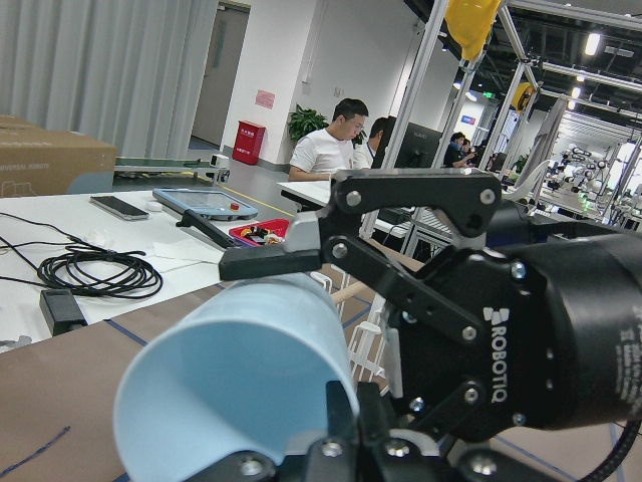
the spot at (405, 296) camera range ... 170 mm
the spot at (258, 383) camera range ... 203 mm
the spot at (82, 26) camera range ... 3428 mm
the spot at (447, 346) camera range ... 177 mm
the spot at (589, 342) camera range ... 155 mm
the spot at (94, 73) camera range ... 3638 mm
the spot at (584, 323) depth estimate ... 157 mm
